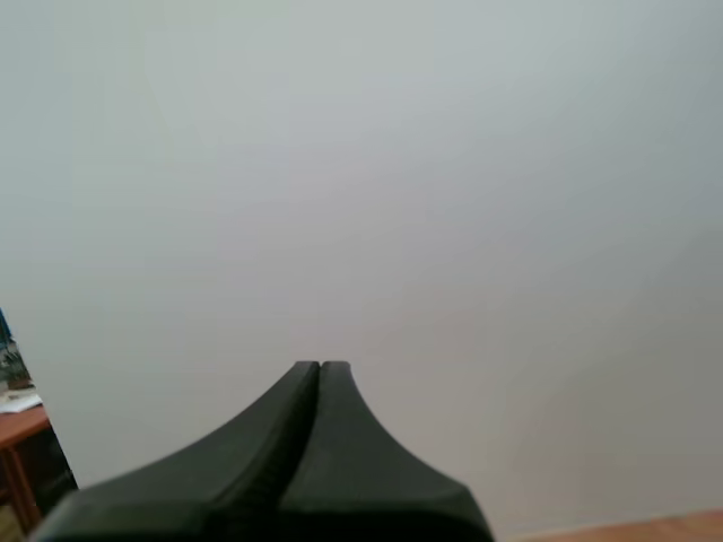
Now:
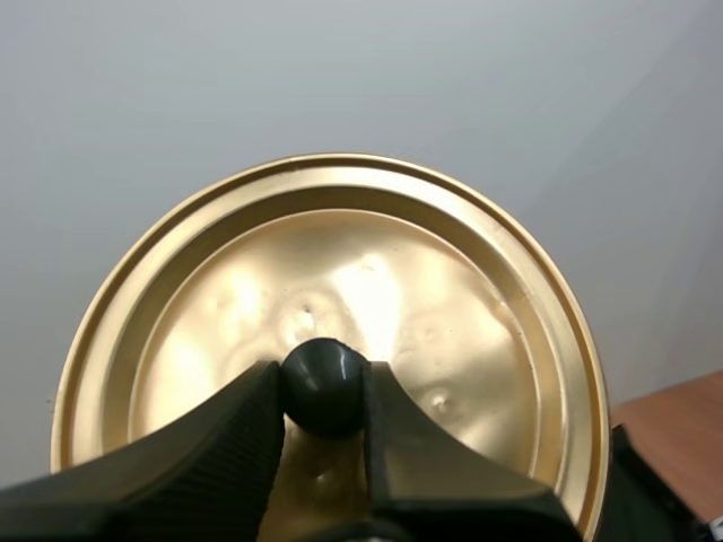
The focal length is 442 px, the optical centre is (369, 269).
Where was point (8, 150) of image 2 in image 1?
[222, 151]
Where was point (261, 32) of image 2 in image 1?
[427, 20]
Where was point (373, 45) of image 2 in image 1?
[538, 15]
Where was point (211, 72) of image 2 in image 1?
[383, 64]
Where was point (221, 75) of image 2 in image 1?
[392, 65]
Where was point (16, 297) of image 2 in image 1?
[219, 281]
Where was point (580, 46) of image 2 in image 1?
out of view
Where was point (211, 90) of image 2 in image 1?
[383, 81]
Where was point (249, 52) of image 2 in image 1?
[416, 41]
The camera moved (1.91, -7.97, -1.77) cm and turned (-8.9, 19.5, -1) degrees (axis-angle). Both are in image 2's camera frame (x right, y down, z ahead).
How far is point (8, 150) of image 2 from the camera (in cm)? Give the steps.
Same point in image 1: (222, 151)
Lens distortion: small
Corrected for the turn = (222, 151) rotated by (8.9, -19.5, 1) degrees = (10, 34)
Disparity in y = 34 − 150 = -116 px
Pixels from centre = 34 − 269 = -235 px
Depth = (focal length × move down − pixels from centre × move ahead) / disparity = (442 × (-7.97) − (-235) × (-1.77)) / (-116) = (-3522.74 − 415.95) / (-116) = -3938.69 / (-116) = 34.0 cm
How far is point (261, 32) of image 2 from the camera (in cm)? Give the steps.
Same point in image 1: (427, 20)
Lens distortion: small
Corrected for the turn = (427, 20) rotated by (8.9, -19.5, 1) degrees = (278, -84)
Disparity in y = -84 − 32 = -116 px
Pixels from centre = -84 − 269 = -353 px
Depth = (focal length × move down − pixels from centre × move ahead) / disparity = (442 × (-7.97) − (-353) × (-1.77)) / (-116) = (-3522.74 − 624.81) / (-116) = -4147.55 / (-116) = 35.8 cm
